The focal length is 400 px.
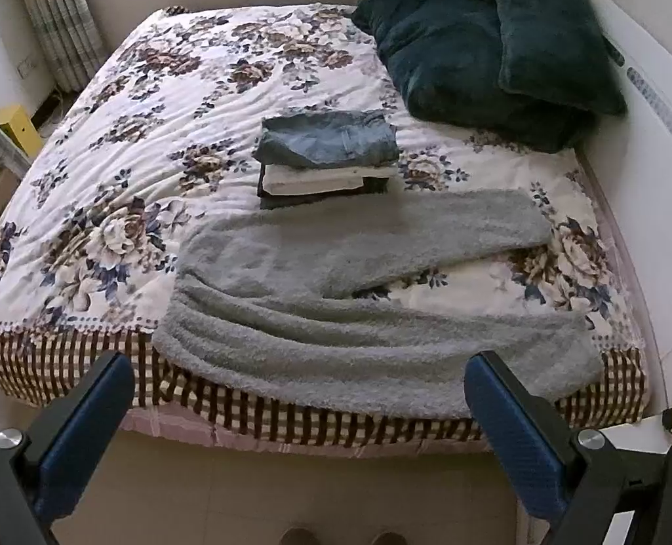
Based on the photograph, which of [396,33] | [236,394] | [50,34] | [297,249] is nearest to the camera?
[236,394]

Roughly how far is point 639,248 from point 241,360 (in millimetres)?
1034

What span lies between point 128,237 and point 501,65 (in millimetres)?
1116

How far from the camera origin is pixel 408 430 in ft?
2.253

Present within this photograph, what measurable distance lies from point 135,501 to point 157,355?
625mm

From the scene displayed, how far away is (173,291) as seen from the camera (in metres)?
0.780

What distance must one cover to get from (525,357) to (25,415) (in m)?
1.502

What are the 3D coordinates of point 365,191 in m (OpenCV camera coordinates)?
(0.071, -0.190, 0.932)

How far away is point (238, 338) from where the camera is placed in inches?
28.20

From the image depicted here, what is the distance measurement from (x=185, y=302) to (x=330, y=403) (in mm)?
341

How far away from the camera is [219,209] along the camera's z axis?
0.914 m

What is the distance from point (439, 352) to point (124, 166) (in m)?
0.936

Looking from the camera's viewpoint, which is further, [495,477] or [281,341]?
[495,477]

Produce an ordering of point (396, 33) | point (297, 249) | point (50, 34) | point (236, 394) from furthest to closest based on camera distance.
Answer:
point (50, 34), point (396, 33), point (297, 249), point (236, 394)

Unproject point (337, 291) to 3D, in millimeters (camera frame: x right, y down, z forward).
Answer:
(4, 38, 805)

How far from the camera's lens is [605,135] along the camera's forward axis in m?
0.989

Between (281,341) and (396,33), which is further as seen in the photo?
(396,33)

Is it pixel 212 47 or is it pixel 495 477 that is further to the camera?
pixel 212 47

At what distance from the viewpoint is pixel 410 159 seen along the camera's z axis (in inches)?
40.43

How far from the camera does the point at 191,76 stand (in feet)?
4.017

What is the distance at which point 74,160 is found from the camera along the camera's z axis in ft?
3.312

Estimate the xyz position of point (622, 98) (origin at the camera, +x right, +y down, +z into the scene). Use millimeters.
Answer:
(869, -480, 881)

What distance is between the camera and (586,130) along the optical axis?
1.027 meters
